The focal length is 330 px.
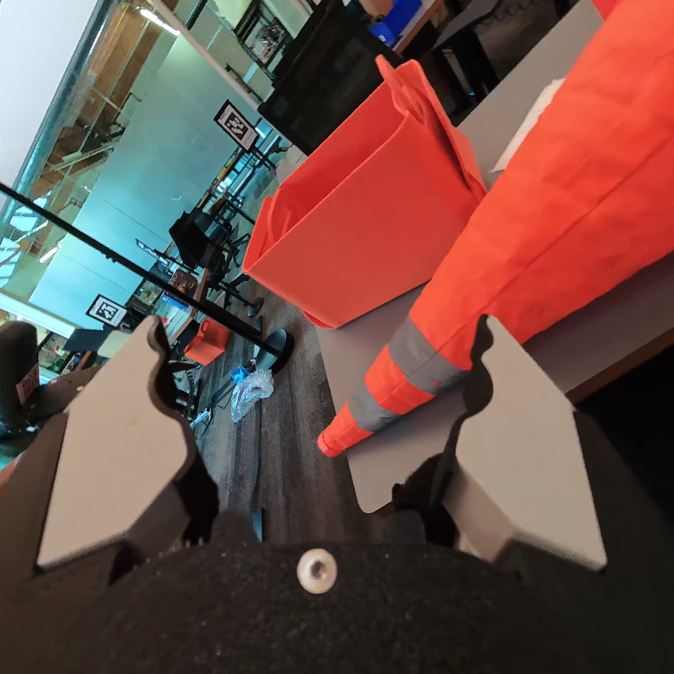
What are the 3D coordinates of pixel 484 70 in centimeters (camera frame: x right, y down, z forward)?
(86.6, -158.6, 204.8)

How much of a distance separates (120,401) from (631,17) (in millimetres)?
466

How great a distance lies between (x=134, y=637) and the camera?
4.2cm

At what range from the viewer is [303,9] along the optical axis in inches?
126.67

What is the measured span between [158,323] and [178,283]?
106.19 inches

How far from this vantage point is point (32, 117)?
311.0 cm

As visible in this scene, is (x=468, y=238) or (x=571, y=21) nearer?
(x=468, y=238)

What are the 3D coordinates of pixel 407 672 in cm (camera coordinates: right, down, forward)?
(0.8, 4.1, 4.0)

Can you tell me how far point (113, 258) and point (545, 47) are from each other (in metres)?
2.06

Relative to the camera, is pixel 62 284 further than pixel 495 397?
Yes

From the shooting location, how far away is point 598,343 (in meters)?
0.41

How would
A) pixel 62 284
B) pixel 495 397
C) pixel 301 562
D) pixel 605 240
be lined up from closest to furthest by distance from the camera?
pixel 301 562
pixel 495 397
pixel 605 240
pixel 62 284

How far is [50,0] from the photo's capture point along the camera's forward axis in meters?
2.63

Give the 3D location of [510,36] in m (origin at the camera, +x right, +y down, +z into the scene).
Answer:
(1.224, -2.132, 2.459)

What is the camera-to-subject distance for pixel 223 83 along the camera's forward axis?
10.983ft

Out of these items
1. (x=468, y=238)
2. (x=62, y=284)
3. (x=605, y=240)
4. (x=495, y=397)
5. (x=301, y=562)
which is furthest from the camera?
(x=62, y=284)

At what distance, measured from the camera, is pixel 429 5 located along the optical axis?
5.259 feet

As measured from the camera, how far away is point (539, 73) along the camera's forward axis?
2.519ft

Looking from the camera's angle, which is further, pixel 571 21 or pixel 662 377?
pixel 571 21

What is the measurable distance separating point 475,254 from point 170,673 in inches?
16.34

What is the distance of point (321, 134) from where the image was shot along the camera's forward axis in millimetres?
1163

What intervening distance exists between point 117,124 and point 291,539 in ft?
14.59
